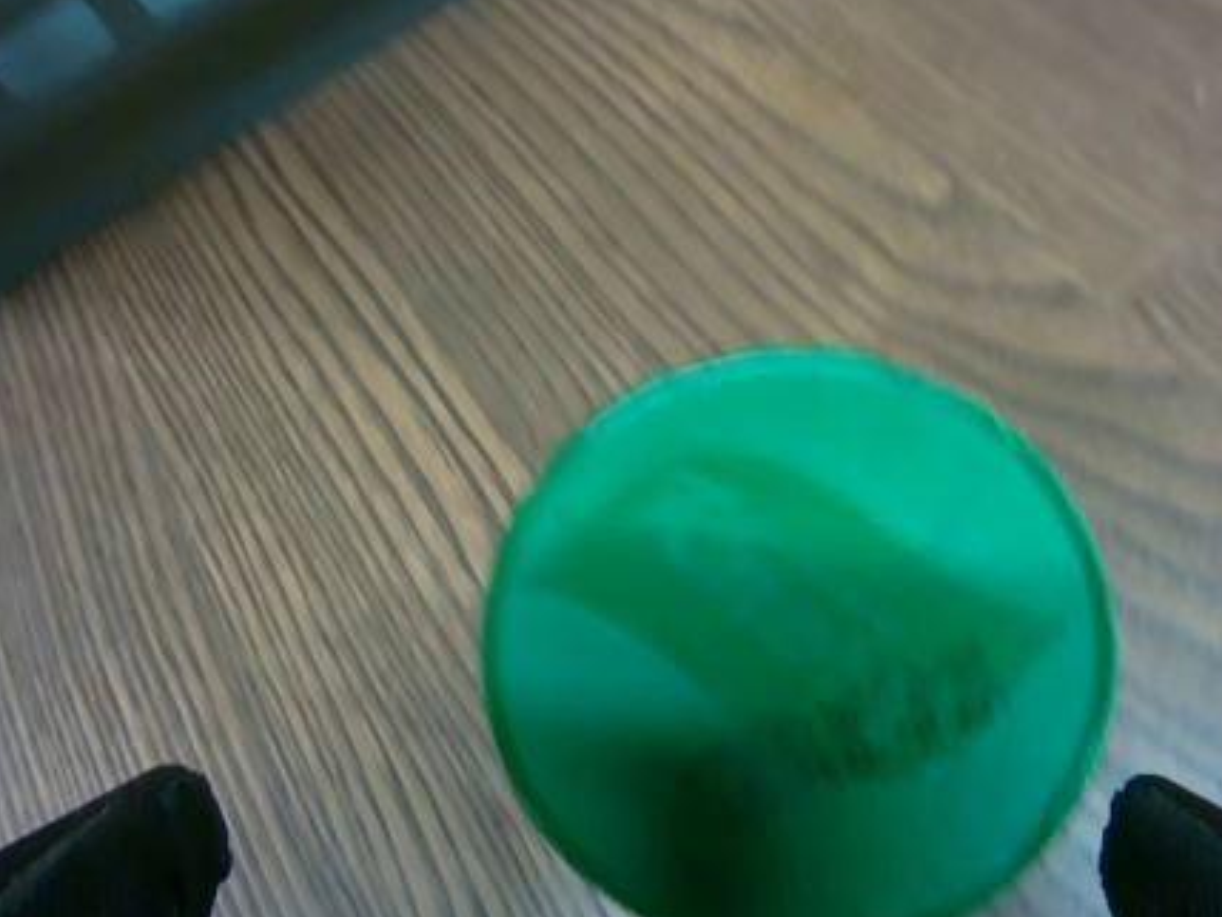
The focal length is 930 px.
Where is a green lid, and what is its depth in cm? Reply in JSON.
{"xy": [799, 613], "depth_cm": 9.7}
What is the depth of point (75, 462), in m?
0.23
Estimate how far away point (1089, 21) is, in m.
0.24
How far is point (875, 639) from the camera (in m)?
0.10
